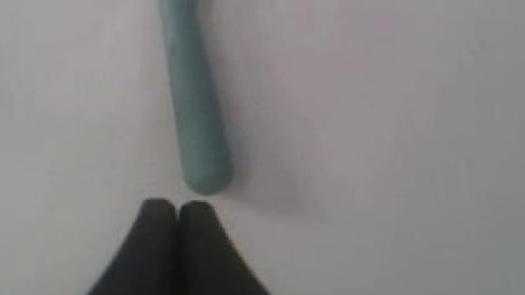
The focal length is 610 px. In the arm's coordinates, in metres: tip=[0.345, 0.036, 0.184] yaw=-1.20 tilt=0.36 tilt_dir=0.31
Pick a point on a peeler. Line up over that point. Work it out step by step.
Peeler: pixel (206, 163)
Where the gripper would land: (158, 150)
Gap right in the picture ≈ 0.022 m
Gap up in the picture ≈ -0.004 m
Picture right, in the arm's axes = (cos(yaw), sin(yaw)) = (cos(-1.20), sin(-1.20)) = (0.362, -0.932)
Picture up, in the arm's axes = (-sin(yaw), cos(yaw)) = (0.932, 0.362)
Move = gap right × picture right + gap up × picture up = 0.022 × (0.362, -0.932) + (-0.004) × (0.932, 0.362) = (0.004, -0.022) m
Goal = tip + move = (0.345, 0.036) + (0.004, -0.022) = (0.349, 0.014) m
Distance to move = √(0.004² + (-0.022)²) = 0.022 m
Lined up to begin with (within 0.02 m)? 0.022 ≥ 0.02, so no
